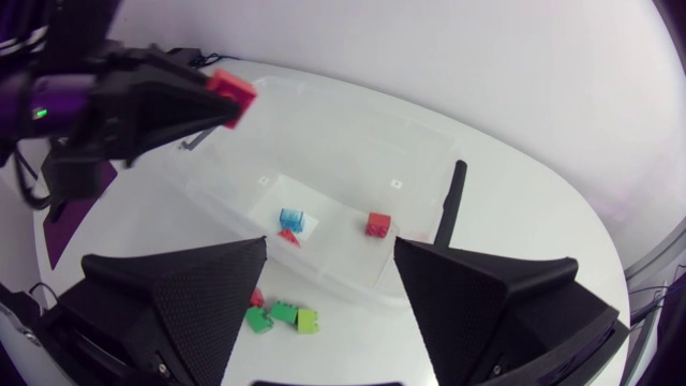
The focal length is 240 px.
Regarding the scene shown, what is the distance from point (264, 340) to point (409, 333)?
0.191 metres

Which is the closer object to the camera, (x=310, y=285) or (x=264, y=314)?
(x=264, y=314)

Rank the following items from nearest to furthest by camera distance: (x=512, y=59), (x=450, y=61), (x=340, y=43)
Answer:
(x=512, y=59) → (x=450, y=61) → (x=340, y=43)

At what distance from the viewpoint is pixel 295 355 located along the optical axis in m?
0.248

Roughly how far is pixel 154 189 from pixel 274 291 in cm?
33.6

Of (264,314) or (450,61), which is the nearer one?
(264,314)

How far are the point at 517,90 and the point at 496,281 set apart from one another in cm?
55.9

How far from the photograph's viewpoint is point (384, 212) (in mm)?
357

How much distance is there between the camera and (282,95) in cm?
30.9

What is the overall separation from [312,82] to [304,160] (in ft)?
1.158

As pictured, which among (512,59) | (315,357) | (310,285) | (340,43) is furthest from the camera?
(340,43)

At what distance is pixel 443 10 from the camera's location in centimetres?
37.3

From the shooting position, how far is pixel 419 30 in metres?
0.436

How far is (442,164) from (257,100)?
251 mm

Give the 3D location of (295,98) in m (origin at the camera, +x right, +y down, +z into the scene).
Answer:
(-0.049, -0.107, 0.302)

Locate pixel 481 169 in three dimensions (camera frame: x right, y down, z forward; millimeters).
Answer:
(306, -22, 436)

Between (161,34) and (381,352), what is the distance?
1501mm

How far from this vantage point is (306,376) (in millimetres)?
230

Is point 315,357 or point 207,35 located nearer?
point 315,357

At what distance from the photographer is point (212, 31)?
2.345 ft

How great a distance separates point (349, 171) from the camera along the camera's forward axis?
33.4cm

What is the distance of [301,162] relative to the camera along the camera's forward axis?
378 millimetres

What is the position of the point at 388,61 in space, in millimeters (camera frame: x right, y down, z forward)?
(134, -290, 534)
